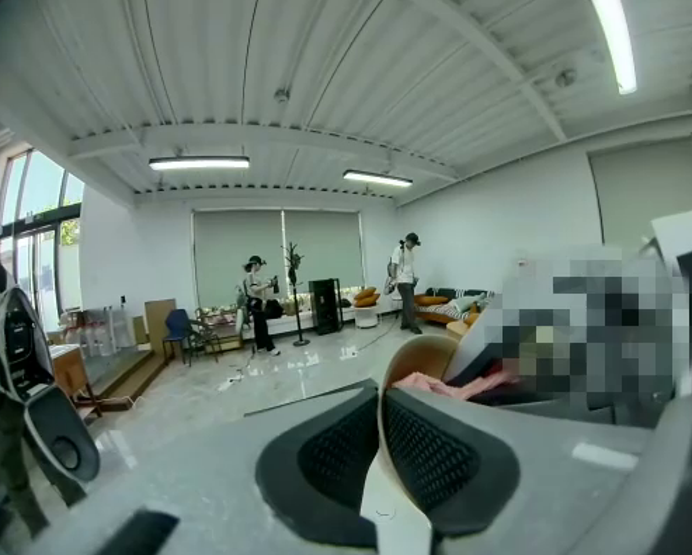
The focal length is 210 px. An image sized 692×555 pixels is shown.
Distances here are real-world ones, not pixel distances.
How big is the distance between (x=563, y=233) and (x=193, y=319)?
19.388 feet

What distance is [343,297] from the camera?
4.808m

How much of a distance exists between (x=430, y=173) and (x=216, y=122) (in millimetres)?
3116

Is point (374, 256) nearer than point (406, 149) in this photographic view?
No

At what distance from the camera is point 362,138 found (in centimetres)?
257.0

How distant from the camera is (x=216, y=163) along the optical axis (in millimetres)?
2189

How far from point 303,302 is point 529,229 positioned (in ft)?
14.386

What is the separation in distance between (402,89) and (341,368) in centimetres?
319.5

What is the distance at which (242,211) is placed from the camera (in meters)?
4.113

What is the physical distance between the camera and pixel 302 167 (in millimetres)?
3389

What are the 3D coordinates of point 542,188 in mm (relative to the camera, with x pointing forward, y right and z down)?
(2176, 2797, -1339)

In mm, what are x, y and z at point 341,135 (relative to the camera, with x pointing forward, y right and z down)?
(2512, -102, -1854)

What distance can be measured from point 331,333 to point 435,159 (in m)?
3.676

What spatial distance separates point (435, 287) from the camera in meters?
4.308

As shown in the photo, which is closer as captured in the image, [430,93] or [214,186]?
[430,93]

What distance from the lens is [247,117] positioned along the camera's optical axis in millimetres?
1973

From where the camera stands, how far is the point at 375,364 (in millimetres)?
2562

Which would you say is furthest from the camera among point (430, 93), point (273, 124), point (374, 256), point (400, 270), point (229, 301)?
point (374, 256)

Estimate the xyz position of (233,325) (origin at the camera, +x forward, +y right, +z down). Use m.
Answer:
(3.782, -2.111, 0.872)

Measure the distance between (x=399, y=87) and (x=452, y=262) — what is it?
317.2 centimetres

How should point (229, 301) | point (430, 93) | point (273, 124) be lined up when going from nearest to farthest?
point (430, 93) < point (273, 124) < point (229, 301)

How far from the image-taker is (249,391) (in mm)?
2156

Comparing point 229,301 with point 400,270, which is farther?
point 229,301
